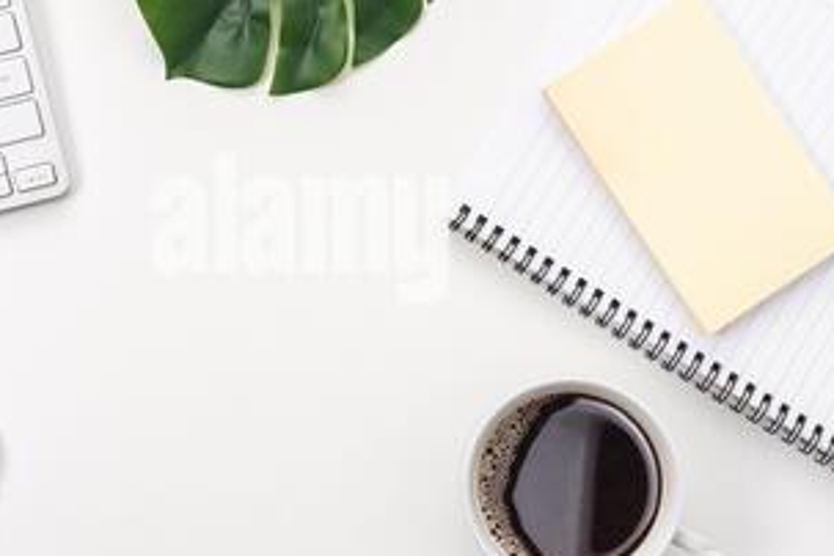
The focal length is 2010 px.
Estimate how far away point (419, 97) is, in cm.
87.3
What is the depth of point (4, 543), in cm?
88.3
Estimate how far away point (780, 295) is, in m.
0.861
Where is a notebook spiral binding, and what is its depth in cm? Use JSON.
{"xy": [683, 361], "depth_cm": 86.3}
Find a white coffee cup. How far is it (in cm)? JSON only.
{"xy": [659, 527], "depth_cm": 82.4}
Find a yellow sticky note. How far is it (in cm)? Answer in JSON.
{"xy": [703, 163], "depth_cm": 85.5}
